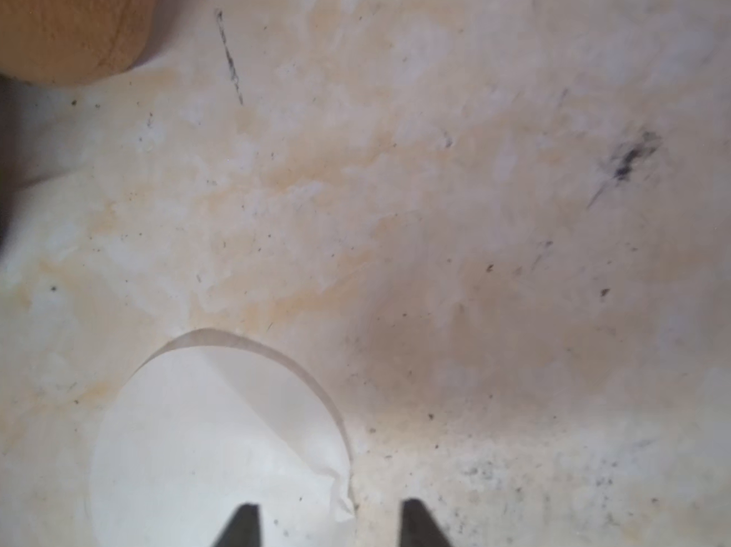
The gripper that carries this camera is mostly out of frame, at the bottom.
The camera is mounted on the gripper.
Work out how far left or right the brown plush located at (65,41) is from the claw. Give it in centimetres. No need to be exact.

Left 9 cm

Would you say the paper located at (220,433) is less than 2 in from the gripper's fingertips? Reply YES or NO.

NO

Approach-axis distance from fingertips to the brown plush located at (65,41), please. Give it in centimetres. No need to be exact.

10 cm

